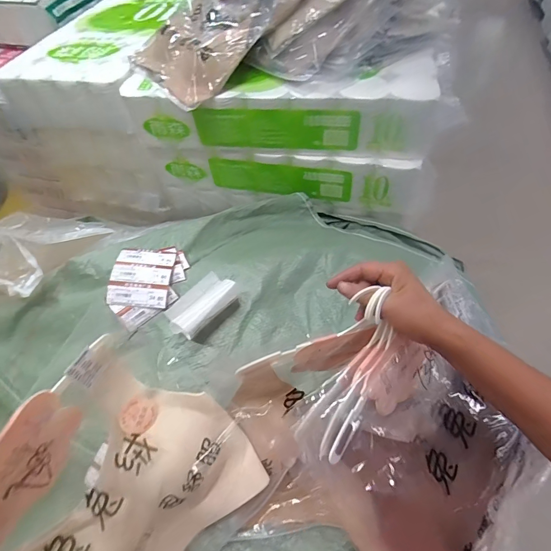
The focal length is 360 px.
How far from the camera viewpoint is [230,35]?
70.7cm

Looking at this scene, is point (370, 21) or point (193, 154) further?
point (193, 154)

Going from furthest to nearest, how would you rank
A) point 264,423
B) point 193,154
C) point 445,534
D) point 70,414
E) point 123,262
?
1. point 193,154
2. point 123,262
3. point 264,423
4. point 445,534
5. point 70,414

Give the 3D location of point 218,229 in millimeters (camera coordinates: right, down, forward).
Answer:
(-113, -90, 709)

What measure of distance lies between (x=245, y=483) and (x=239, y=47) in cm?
74.4

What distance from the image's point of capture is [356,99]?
678 millimetres

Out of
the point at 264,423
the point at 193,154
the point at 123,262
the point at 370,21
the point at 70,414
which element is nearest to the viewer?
the point at 70,414

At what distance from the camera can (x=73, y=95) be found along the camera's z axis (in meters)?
0.85

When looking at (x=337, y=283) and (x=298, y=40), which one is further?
(x=298, y=40)

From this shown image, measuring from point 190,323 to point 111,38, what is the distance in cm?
86.0

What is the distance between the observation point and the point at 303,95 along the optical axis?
27.68 inches

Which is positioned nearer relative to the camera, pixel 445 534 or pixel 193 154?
pixel 445 534

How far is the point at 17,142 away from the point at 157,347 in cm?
95.3

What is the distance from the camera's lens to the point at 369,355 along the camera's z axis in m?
0.41

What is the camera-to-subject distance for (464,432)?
16.98 inches

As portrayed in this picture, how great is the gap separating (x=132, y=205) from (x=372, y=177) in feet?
2.45

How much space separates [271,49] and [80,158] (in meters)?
0.66

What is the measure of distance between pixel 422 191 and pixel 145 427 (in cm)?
72.6

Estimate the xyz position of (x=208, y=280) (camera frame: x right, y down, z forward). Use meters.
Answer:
(-0.114, 0.008, 0.609)

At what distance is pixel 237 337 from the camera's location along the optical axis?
0.58 m

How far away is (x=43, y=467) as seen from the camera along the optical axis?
1.091ft

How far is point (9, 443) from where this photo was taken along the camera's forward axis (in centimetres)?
31.0

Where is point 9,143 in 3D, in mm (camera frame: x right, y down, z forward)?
(-833, -414, 1128)
